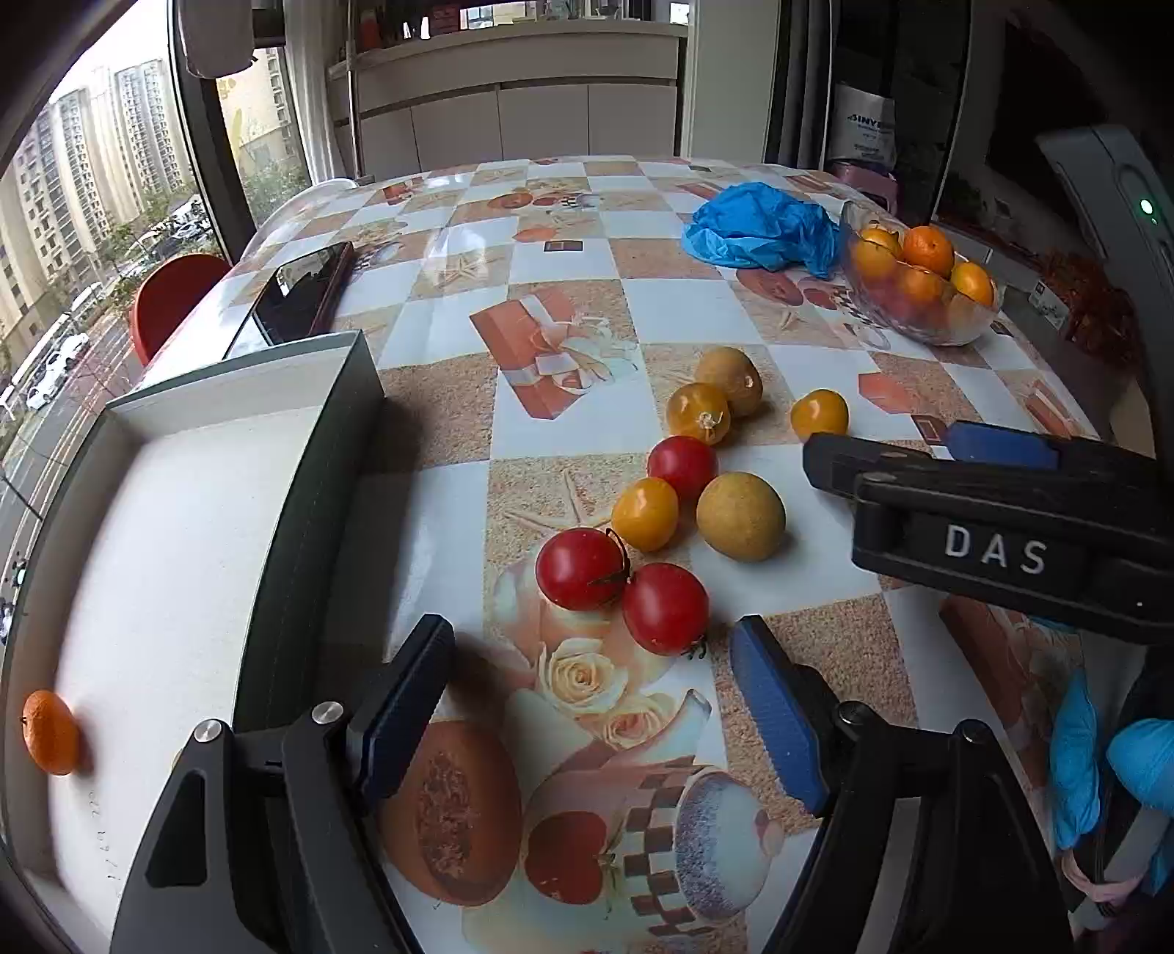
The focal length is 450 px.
[INFO] required jaw opening for the red tomato @ (x=666, y=601) (centimeters): 2.2
[INFO] the orange @ (x=927, y=246) depth value (centimeters): 20.3
[INFO] the phone @ (x=295, y=306) z-depth (centimeters): 23.2
[INFO] depth to the red tomato @ (x=666, y=601) (centimeters): 11.0
